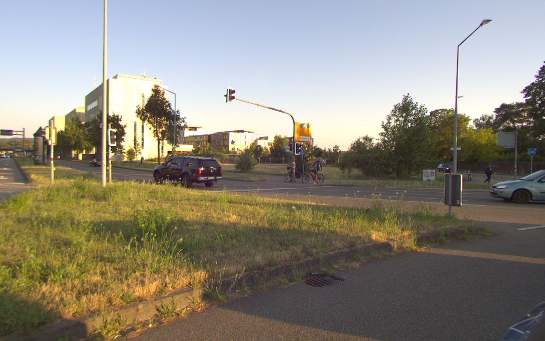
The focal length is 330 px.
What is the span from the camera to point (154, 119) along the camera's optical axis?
4227 centimetres

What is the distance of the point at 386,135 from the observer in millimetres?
32346

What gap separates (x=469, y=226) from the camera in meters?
7.36

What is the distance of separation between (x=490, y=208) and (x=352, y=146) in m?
21.0

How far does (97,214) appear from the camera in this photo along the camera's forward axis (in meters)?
7.19

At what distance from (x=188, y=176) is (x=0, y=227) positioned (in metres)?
13.1

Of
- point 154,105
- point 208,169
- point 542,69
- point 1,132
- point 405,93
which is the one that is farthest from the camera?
point 1,132

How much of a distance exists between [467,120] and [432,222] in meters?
79.9

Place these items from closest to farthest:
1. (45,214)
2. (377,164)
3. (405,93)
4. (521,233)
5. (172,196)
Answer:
(45,214)
(521,233)
(172,196)
(405,93)
(377,164)

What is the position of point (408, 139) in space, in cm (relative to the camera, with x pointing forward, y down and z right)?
(3095, -274, 1229)

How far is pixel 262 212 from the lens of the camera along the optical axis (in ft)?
26.8

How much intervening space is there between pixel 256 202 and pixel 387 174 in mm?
26133

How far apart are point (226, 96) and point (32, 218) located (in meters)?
16.0

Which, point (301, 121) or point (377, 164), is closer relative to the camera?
point (301, 121)

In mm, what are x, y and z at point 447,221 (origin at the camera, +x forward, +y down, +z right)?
(7689, 1083, 3878)

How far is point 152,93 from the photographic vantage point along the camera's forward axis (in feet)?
145

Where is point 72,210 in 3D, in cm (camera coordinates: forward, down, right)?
(782, 94, -484)

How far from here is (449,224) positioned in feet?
24.3

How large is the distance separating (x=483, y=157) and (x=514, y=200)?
61.2 m

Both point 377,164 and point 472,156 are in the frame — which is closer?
point 377,164

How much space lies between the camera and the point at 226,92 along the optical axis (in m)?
21.5

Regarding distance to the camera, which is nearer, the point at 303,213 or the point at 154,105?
the point at 303,213

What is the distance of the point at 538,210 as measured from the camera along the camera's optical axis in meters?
11.6
